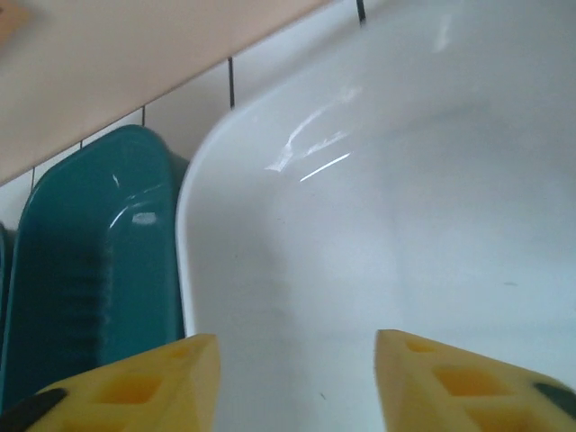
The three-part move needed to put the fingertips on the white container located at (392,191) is 0.050 m to the right, 0.006 m up and 0.096 m forward.
